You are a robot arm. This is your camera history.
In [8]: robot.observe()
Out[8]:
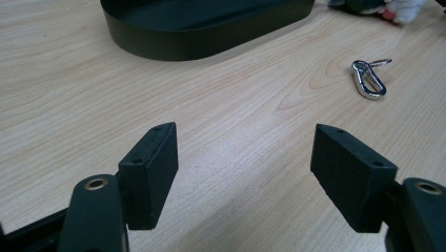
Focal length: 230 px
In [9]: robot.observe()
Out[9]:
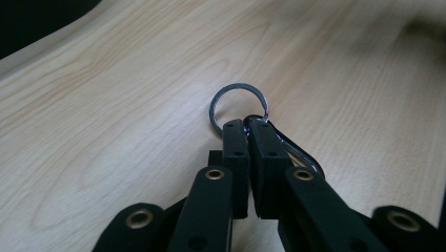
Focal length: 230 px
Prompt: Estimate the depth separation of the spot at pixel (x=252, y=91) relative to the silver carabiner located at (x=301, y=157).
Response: Approximately 2.2 cm.

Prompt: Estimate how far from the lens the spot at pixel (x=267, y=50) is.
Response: 15.1 cm or so.

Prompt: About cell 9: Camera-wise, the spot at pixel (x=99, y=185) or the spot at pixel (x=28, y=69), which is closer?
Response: The spot at pixel (x=99, y=185) is closer.

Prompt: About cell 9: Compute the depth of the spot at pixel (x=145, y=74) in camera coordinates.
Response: The spot at pixel (x=145, y=74) sits about 13.2 cm away.

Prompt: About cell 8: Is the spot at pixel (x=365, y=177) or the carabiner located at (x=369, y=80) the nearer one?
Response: the spot at pixel (x=365, y=177)

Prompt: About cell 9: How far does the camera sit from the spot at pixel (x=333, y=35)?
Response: 16.6 cm.

